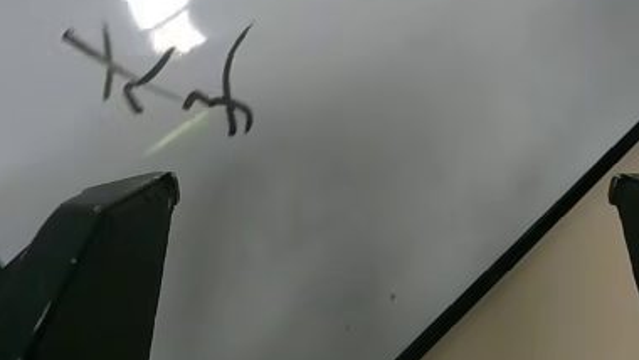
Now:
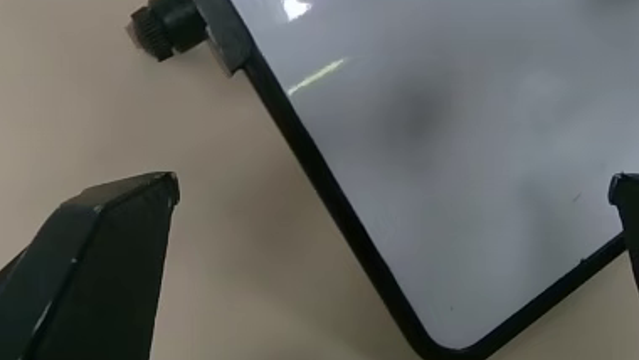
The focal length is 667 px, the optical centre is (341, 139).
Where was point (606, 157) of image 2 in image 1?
[377, 286]
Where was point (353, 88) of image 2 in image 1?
hidden
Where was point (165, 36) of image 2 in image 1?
out of view
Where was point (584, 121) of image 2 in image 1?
[350, 252]
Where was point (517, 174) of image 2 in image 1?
[279, 318]
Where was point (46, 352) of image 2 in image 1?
on the gripper
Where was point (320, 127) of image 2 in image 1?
hidden
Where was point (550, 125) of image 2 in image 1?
[313, 261]
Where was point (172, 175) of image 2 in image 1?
on the gripper
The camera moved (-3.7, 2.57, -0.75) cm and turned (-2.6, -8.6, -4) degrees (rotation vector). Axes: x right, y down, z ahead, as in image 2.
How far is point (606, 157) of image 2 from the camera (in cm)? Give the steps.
In image 1: (377, 286)
Lens distortion: small
Without the rotation = (377, 286) rotated by (2.6, 8.6, 4) degrees = (469, 263)
Shift in x = 469 - 606 = -137 px
Pixels from centre = 469 - 341 = 128 px
Depth = (focal length · move right - pixels from centre · move ahead) / shift = (667 · (-3.7) - 128 · (-0.75)) / (-137) = (-2467.9 - (-96)) / (-137) = -2371.9 / (-137) = 17.3 cm
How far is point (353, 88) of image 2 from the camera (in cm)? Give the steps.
In image 1: hidden, so can't triangulate
Depth ≈ 15.5 cm
